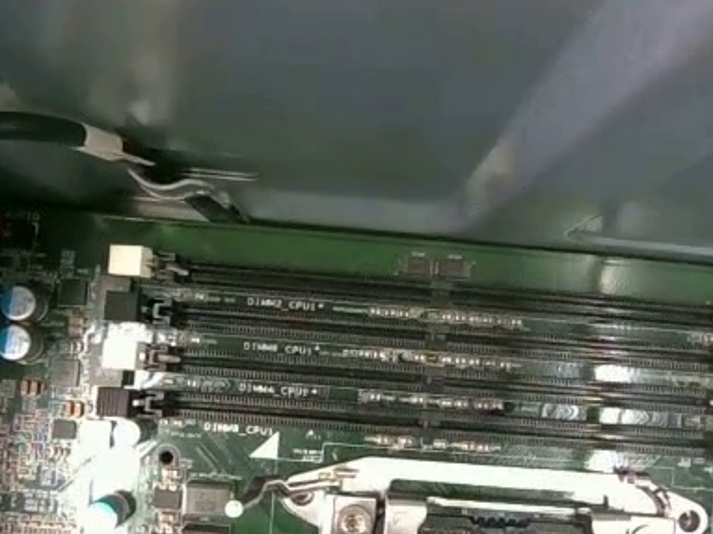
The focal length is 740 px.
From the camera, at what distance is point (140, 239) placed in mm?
175

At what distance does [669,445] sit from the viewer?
0.17 metres

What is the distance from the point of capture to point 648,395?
17.7 cm

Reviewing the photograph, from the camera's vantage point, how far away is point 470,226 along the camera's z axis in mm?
172

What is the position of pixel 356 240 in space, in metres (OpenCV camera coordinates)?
(0.000, -0.006, 0.178)

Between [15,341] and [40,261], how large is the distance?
21 millimetres

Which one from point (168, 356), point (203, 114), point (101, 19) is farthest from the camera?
point (168, 356)

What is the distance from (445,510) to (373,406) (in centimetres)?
2.9

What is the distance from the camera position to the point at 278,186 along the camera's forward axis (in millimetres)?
165

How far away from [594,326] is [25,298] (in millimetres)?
133

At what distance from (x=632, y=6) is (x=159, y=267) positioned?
0.11 metres

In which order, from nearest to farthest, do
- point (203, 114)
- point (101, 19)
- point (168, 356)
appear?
point (101, 19), point (203, 114), point (168, 356)

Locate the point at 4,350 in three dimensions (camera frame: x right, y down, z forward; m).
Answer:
(-0.078, 0.019, 0.162)

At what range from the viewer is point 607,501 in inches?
6.76

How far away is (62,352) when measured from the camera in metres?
0.17

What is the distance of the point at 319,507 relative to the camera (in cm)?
16.9

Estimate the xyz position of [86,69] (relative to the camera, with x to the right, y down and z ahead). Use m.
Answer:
(-0.039, -0.028, 0.108)

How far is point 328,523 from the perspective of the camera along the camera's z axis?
166 millimetres

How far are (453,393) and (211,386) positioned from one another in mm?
57

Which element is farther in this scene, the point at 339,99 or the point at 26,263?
the point at 26,263

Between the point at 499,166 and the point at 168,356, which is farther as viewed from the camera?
the point at 168,356

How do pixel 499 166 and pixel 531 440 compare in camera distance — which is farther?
pixel 531 440

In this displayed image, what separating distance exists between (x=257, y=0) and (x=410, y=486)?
119mm
